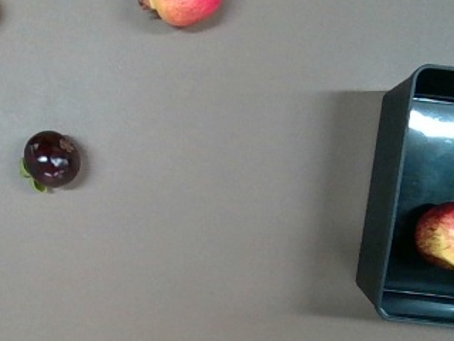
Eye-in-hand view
[request] For someone behind the camera facing the same way, is the small dark round fruit at pixel column 51, row 159 on their left-hand side?
[reply] yes
[request] Is the small dark round fruit at pixel column 51, row 159 farther from the left or right edge of the photo?
[reply] right
